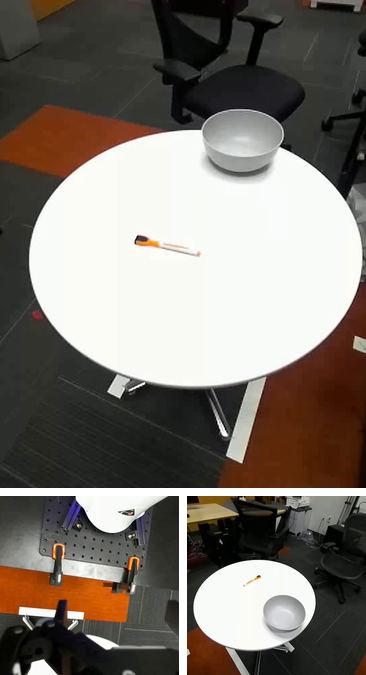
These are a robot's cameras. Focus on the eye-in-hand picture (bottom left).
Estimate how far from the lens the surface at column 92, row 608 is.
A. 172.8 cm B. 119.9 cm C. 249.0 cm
B
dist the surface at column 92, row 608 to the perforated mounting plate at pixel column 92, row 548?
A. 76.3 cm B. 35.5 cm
A
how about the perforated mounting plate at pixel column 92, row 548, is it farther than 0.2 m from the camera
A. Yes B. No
A
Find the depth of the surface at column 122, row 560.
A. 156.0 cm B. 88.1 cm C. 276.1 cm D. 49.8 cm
D
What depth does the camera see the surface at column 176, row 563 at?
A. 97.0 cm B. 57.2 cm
B
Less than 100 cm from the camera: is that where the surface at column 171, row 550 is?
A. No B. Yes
B
